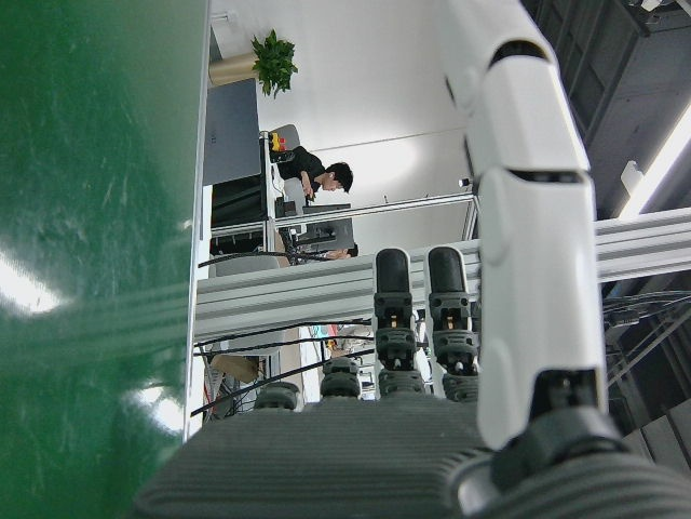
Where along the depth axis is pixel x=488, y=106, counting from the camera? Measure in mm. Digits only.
107

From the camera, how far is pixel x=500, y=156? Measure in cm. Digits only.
10.2

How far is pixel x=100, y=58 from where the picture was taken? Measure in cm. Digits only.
26.0

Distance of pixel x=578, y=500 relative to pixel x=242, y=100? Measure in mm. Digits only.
1330

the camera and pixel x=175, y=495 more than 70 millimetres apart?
Yes.

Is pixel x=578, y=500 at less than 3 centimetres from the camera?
No.

